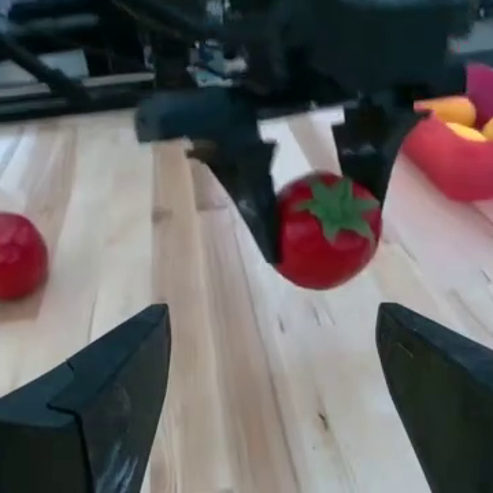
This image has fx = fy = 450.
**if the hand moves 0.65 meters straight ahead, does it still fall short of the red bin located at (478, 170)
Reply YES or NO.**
NO.

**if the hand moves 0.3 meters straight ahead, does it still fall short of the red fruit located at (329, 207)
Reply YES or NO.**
NO.

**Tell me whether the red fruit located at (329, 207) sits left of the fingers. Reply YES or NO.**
NO.

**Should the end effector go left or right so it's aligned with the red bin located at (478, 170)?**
Should be right.

